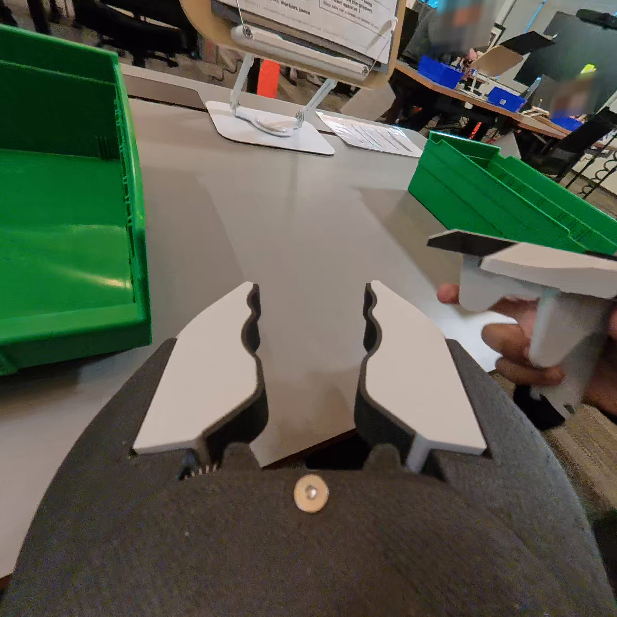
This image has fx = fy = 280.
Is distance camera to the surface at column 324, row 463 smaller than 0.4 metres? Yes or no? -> Yes.
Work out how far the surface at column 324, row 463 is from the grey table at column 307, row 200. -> 0.334 metres.
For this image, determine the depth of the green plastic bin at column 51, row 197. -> 0.269 metres.
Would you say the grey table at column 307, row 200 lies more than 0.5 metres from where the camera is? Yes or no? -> No.
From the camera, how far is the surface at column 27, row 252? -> 0.226 metres.
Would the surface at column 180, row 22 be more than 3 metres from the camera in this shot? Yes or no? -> No.
